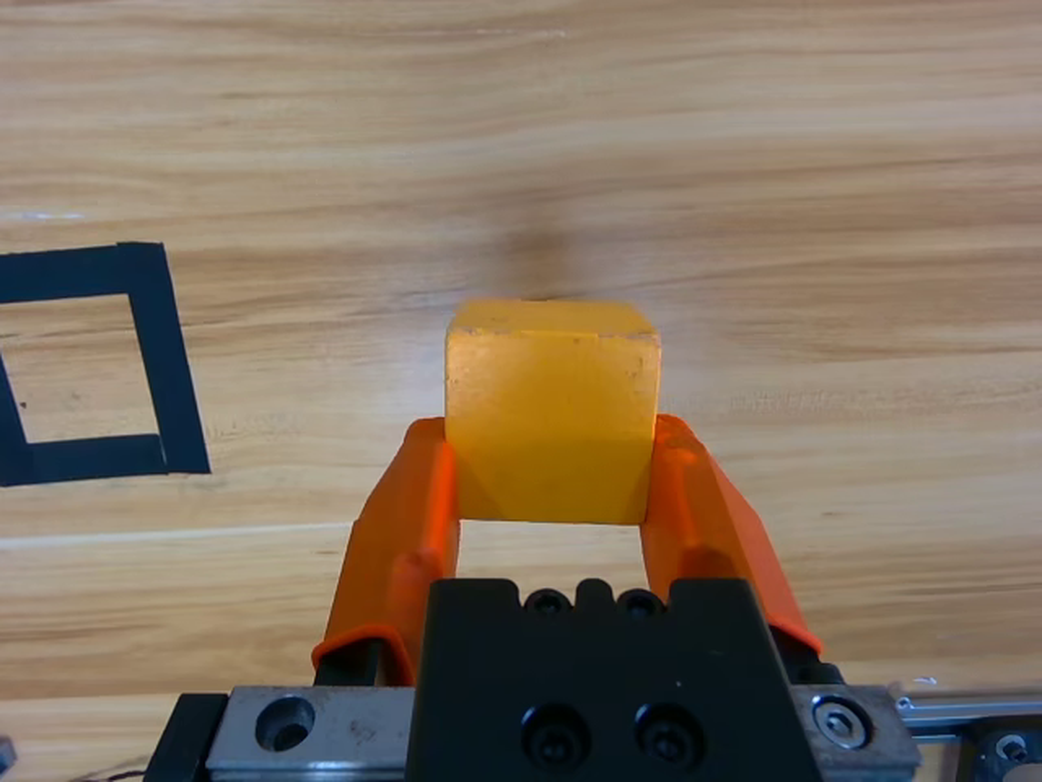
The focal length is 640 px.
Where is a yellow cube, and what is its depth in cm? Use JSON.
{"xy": [551, 382], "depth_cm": 12.5}
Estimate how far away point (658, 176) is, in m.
0.251
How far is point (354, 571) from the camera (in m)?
0.100
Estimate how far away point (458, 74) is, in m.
0.240
